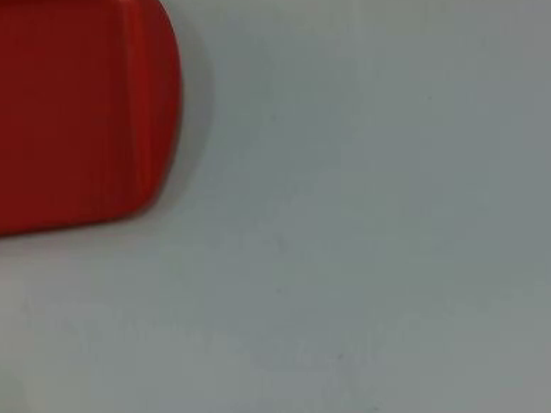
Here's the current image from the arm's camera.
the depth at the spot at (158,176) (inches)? Approx. 21.2 in
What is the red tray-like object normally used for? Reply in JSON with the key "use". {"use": "holding or carrying things"}
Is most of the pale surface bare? Yes, mostly bare.
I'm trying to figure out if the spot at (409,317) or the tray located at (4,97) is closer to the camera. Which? The spot at (409,317)
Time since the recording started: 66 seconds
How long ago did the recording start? 66 seconds
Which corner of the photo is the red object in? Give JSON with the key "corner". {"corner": "top left"}
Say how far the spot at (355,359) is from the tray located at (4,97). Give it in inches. Approx. 12.6 in
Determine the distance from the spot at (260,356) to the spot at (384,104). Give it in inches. Approx. 8.6 in
